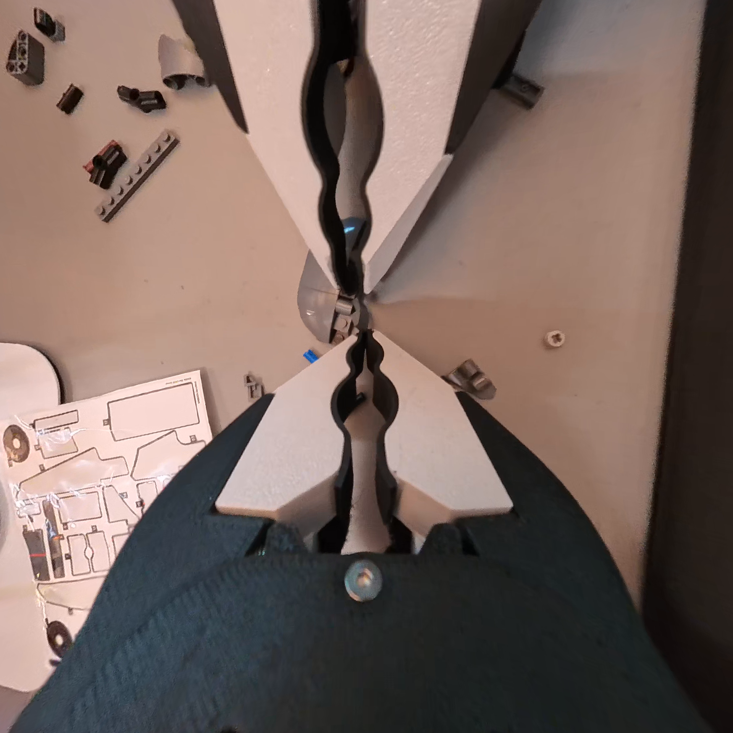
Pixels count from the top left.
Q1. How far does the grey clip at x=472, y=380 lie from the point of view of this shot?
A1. 0.147 metres

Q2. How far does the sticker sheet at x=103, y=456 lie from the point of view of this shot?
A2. 0.183 metres

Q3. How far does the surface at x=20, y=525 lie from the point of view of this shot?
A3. 0.194 metres

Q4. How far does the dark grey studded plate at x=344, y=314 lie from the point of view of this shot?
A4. 0.156 metres

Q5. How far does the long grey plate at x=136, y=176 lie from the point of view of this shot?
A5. 0.172 metres

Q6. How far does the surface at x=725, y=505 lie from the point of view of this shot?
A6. 0.122 metres

